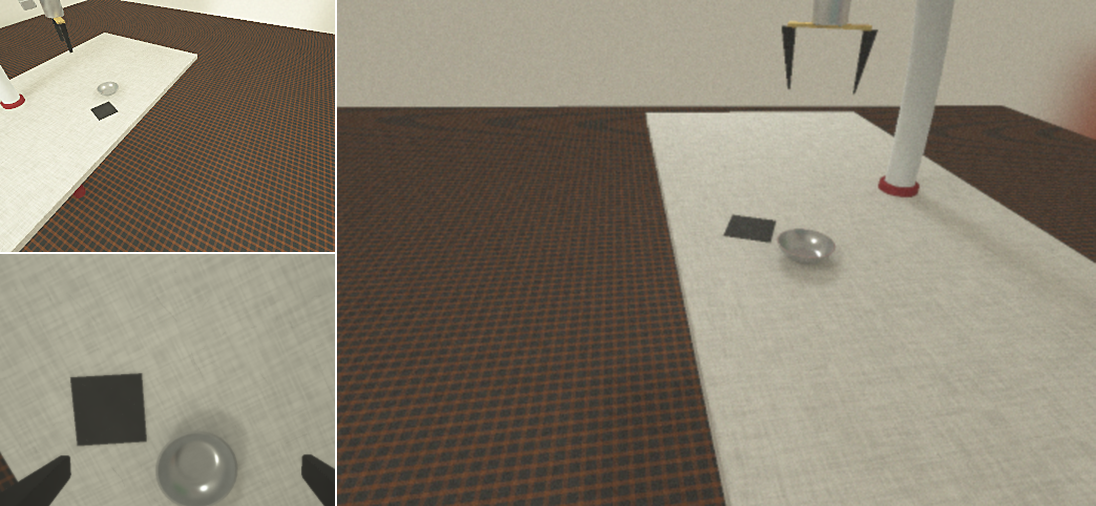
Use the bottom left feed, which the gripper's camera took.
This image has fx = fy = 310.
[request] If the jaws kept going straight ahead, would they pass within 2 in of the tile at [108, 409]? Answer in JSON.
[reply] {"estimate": false}
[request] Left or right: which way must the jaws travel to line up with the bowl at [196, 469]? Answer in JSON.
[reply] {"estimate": "right"}
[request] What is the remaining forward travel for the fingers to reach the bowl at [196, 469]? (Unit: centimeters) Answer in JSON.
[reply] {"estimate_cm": 25.4}
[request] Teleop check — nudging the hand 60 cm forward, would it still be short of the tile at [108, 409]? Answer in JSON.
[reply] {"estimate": false}
